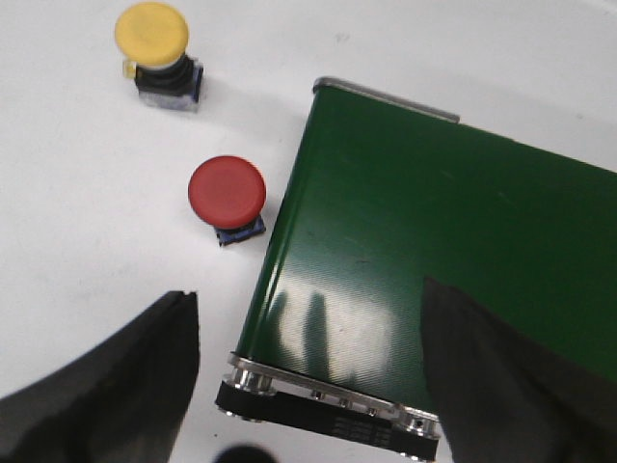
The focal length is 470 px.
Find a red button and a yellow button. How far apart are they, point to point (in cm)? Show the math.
Red button: at (226, 185), depth ≈ 23.6 cm
Yellow button: at (150, 29), depth ≈ 25.3 cm
Difference in the image plane ≈ 9.4 cm
Depth difference = 25.3 - 23.6 = 1.7 cm
Total distance = √(difference in the image plane² + depth difference²) = √(9.4² + 1.7²) = 9.6 cm
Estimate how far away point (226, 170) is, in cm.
23.8
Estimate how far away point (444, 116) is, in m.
0.262
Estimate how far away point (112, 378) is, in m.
0.076
